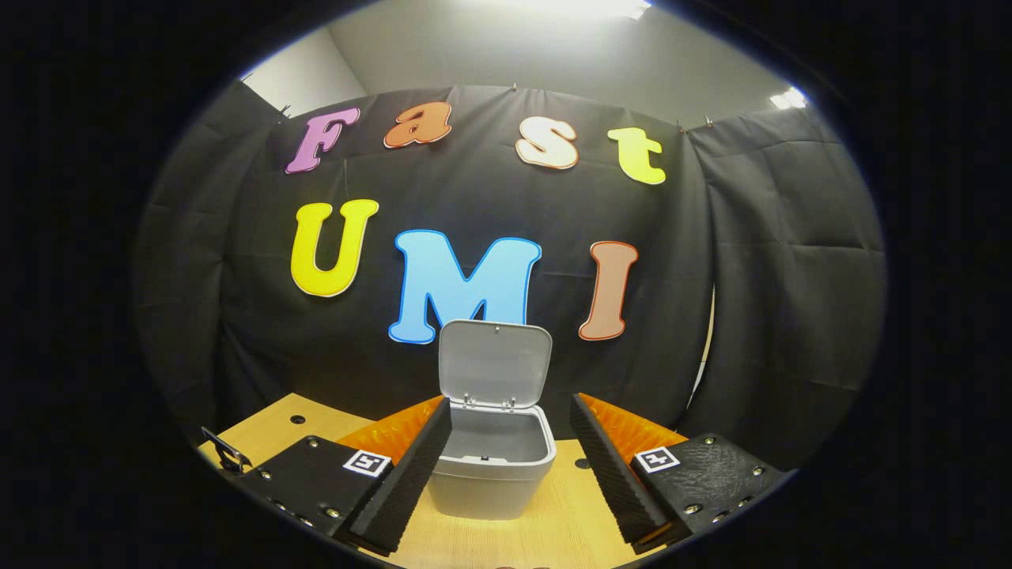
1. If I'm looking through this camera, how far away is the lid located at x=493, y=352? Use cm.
40.5 cm.
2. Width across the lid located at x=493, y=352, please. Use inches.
7.3 in.
